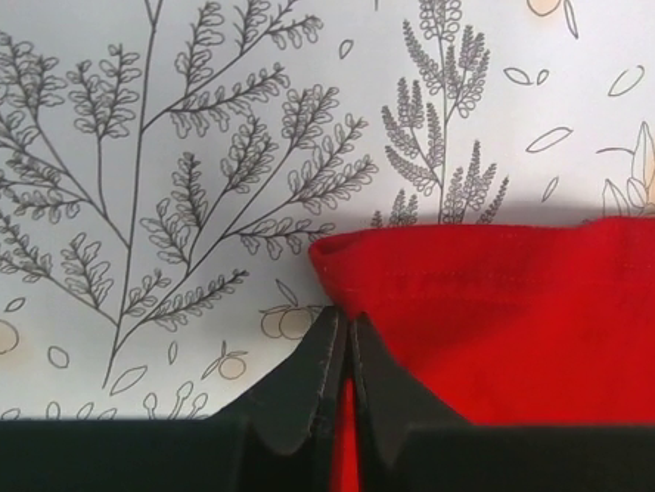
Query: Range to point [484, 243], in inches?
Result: 5.9in
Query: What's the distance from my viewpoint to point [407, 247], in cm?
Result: 14.6cm
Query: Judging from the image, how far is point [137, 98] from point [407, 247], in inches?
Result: 2.8in
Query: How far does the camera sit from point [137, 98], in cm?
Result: 12.0cm
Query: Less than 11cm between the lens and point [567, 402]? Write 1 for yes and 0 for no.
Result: 0
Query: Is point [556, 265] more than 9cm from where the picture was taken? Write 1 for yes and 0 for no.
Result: 1
